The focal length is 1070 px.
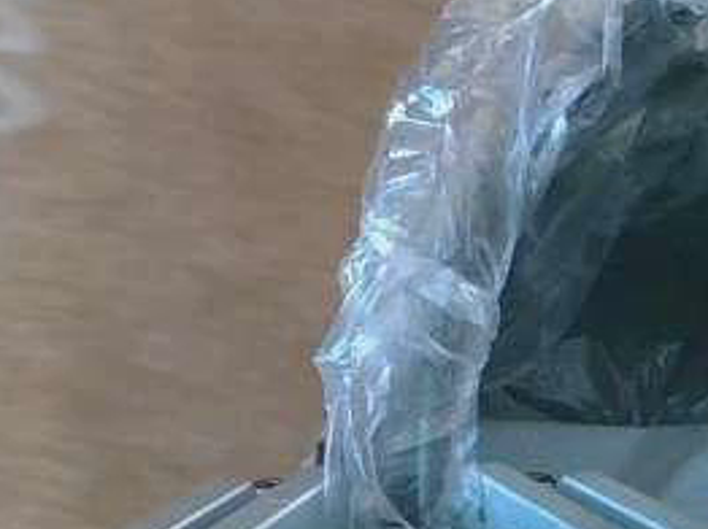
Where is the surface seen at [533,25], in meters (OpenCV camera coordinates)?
(0.028, -0.037, 0.164)

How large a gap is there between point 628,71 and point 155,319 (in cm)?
39.6

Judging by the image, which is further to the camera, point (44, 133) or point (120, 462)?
point (44, 133)

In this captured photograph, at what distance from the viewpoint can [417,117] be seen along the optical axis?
0.538 ft

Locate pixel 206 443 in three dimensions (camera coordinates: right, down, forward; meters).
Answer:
(-0.071, 0.087, 0.519)

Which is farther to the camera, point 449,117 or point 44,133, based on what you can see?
point 44,133

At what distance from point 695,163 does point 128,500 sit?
0.36 m

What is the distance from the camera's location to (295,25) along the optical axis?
0.64m

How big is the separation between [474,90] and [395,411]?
1.95 inches

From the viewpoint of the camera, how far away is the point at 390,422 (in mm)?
156

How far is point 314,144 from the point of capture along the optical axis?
60.4 centimetres

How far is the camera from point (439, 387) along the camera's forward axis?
15.5 centimetres

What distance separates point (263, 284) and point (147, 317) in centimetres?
6.3

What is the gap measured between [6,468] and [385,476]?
14.86 inches

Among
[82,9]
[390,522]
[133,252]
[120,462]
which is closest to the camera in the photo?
[390,522]

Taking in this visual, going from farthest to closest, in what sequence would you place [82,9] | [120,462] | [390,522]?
[82,9], [120,462], [390,522]

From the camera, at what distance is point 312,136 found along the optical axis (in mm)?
606

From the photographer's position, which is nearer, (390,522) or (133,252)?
(390,522)

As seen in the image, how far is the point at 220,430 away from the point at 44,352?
0.307 feet

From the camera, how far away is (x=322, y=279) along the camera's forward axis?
0.57m

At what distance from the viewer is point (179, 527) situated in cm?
14.8

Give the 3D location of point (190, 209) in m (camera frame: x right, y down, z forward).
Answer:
(-0.088, -0.030, 0.568)

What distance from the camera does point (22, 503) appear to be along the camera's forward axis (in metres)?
0.49
